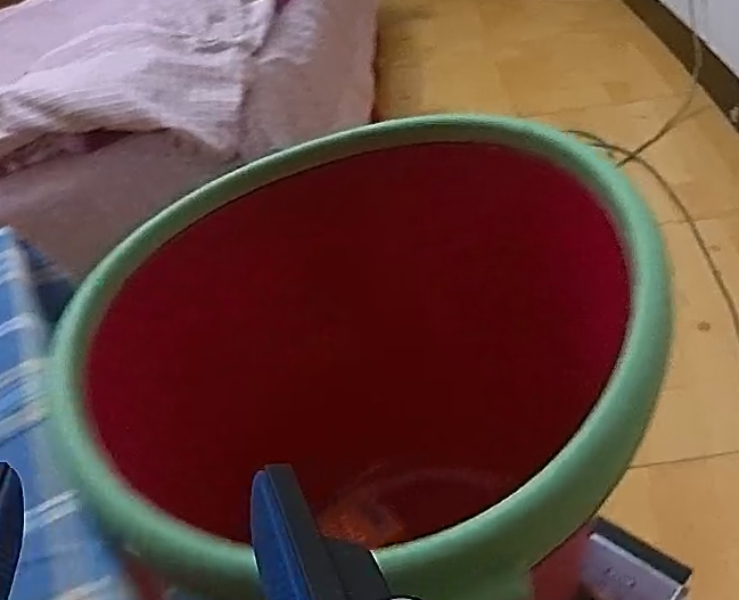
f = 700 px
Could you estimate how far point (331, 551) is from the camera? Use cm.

9.3

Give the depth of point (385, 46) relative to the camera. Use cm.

224.3

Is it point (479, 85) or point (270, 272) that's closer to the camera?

point (270, 272)

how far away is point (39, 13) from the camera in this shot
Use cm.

169.6

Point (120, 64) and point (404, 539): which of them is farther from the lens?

point (120, 64)

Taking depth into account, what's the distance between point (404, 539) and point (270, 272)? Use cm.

18.8

